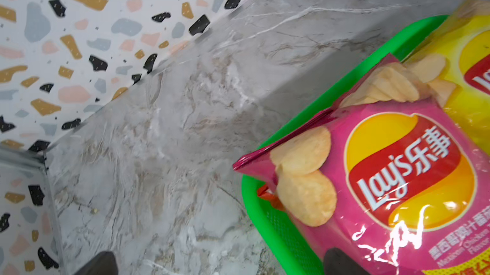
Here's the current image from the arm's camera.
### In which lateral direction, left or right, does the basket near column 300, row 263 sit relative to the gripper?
right

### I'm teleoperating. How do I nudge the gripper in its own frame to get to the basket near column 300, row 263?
9.4 cm to the right; 14.3 cm down; 9.7 cm forward

